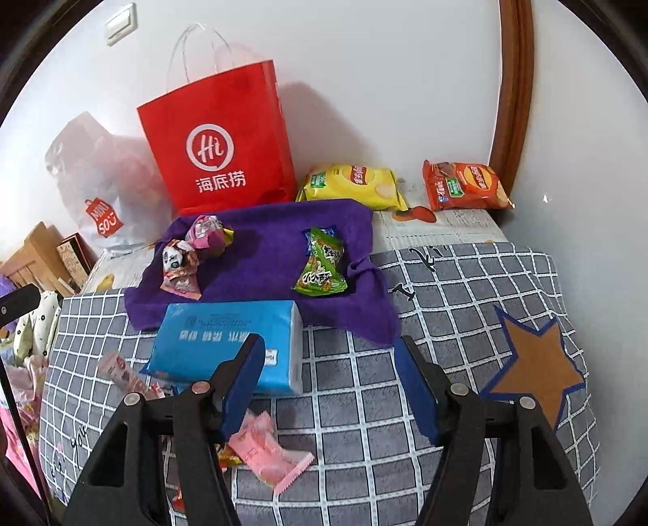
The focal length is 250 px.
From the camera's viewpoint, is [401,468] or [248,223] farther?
[248,223]

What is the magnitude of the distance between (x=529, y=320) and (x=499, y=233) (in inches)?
7.62

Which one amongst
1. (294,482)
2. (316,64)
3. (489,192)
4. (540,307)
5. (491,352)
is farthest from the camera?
(489,192)

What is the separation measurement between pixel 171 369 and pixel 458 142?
0.623 m

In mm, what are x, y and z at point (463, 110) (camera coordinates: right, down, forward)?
(279, -344, 380)

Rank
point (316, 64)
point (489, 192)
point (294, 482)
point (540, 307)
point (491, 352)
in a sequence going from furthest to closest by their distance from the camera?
point (489, 192)
point (316, 64)
point (540, 307)
point (491, 352)
point (294, 482)

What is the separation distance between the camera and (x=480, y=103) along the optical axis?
36.1 centimetres

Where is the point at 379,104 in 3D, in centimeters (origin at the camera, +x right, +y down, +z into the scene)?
(9.5, -32.4, 38.6)

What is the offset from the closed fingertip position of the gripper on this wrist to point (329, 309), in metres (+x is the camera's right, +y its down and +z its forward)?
(-0.001, -0.001, 0.127)

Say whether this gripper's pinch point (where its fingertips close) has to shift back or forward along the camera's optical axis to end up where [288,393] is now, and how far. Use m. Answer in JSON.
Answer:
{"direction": "forward", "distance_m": 0.082}

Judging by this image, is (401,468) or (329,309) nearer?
(401,468)

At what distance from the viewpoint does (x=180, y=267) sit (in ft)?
0.949

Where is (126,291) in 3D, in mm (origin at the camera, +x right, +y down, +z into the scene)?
(-304, 25, 284)

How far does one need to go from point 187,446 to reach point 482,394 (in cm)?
26.1

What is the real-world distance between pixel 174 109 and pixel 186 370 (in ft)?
1.178

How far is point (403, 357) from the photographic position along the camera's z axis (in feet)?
0.326

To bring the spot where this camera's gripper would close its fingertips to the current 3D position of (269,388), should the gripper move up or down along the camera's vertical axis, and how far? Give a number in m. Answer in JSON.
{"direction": "down", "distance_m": 0.058}

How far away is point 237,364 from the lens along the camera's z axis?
0.087 meters

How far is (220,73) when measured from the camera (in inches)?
9.08

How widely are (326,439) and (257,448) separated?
65 millimetres

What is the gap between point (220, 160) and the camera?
0.338 metres

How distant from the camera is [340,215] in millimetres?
383

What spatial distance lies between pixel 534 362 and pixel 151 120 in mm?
636

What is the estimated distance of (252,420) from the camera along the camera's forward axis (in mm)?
188

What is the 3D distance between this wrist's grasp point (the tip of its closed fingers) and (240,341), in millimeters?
114

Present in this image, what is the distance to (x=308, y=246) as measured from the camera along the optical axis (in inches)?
13.80

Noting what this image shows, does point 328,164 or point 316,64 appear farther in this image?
point 328,164
